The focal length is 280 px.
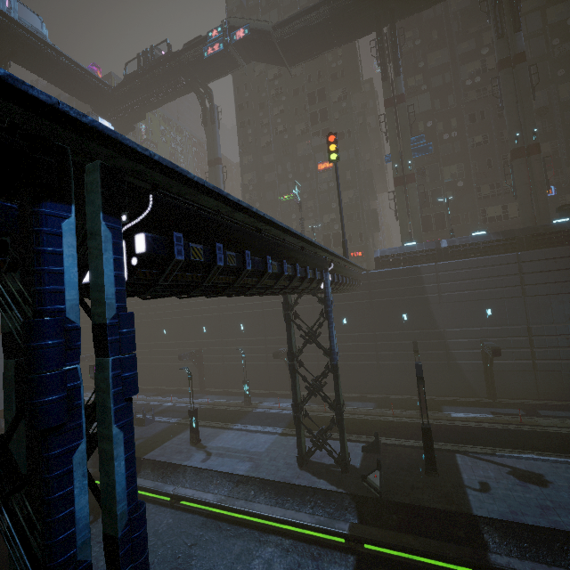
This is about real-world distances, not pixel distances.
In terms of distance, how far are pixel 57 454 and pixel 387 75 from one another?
134ft

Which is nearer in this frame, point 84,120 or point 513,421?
point 84,120

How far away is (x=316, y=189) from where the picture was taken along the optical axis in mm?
40281

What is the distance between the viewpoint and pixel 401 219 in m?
31.0

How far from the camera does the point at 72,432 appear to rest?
363 cm

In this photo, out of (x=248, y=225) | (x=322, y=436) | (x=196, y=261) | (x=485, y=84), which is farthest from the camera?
(x=485, y=84)

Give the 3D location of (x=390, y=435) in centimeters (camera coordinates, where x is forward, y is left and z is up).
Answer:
(1944, -720, -1024)

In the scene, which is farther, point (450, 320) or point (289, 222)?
point (289, 222)

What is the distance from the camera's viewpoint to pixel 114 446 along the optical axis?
408cm

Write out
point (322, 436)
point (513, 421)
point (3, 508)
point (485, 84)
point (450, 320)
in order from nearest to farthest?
point (3, 508)
point (322, 436)
point (513, 421)
point (450, 320)
point (485, 84)

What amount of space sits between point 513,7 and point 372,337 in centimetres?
3423

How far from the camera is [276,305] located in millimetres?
31859

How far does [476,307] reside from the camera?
80.8 feet

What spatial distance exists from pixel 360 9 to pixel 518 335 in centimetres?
3423

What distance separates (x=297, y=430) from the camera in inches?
656

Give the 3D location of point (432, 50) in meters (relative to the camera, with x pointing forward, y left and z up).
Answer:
(36.38, -18.81, 29.95)

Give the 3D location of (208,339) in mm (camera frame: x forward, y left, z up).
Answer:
(35906, 9594, -6901)

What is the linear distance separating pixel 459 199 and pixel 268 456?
115 ft

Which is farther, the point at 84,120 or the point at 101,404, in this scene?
the point at 101,404

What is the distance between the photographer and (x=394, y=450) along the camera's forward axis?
17.5 metres

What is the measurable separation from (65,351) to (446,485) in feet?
56.9

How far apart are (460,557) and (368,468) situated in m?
5.64

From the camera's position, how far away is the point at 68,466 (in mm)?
3545
